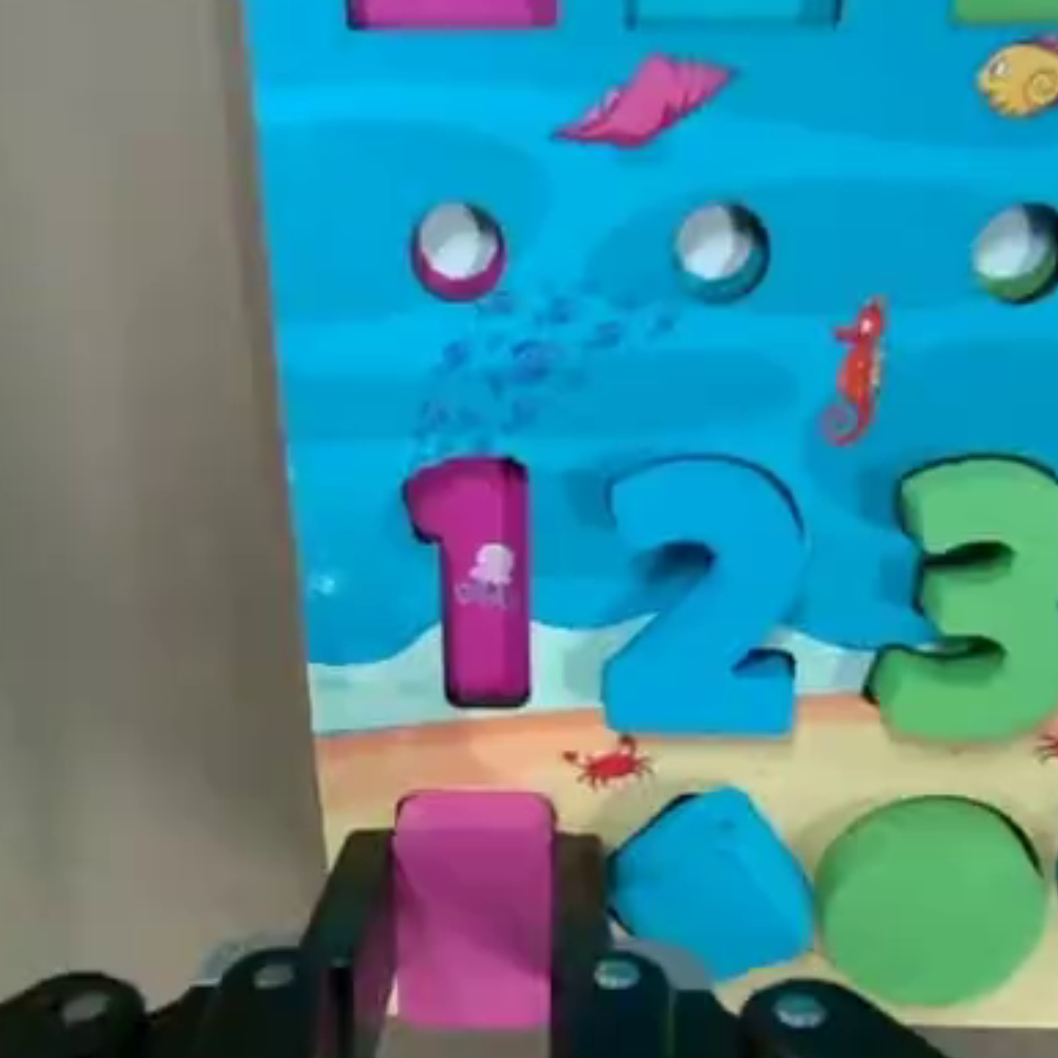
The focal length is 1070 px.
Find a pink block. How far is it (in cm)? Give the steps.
Pixel: (475, 905)
Edges: (472, 790), (472, 1026)
Apparent size = 1026 − 790 = 236 px
True size ≈ 3.4 cm
Distance from the camera = focal length × true size / apparent size = 1070 × 3.4 / 236 = 15.4 cm
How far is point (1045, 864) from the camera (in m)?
0.159
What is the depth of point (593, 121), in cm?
12.5
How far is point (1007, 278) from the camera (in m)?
0.132
